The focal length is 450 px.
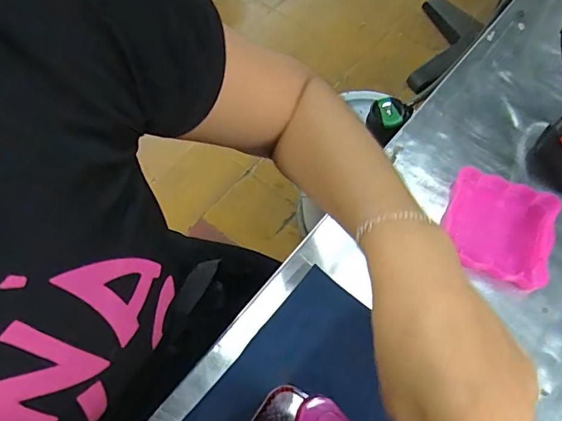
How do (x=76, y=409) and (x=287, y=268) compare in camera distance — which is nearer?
(x=76, y=409)

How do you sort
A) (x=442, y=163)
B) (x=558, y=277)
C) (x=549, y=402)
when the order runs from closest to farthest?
(x=549, y=402), (x=558, y=277), (x=442, y=163)

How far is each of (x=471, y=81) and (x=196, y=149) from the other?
3.140ft

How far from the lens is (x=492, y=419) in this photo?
7.09 inches

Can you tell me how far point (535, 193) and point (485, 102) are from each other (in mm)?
138

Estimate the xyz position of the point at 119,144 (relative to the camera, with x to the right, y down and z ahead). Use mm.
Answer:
(-79, -32, 226)

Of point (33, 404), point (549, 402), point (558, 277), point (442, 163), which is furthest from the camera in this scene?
point (442, 163)

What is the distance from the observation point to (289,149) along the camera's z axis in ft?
1.044

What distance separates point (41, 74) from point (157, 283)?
12.9 centimetres

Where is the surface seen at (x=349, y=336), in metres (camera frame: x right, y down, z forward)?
(0.061, 0.111, 0.396)

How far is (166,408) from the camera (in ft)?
1.295

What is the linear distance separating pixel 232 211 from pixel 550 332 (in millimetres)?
1012

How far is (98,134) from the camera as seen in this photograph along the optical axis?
0.707 feet

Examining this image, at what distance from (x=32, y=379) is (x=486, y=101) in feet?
1.749

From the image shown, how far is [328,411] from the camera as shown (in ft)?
0.892

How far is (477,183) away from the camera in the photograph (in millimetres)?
478

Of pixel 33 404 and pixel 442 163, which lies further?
pixel 442 163

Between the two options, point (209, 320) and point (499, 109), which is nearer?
point (209, 320)

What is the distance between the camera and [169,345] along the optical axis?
1.424 ft

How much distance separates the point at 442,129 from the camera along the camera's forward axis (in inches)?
20.49

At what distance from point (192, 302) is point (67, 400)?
0.239 m

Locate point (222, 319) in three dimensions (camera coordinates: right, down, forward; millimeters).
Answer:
(-60, 114, 471)

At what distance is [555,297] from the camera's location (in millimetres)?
430
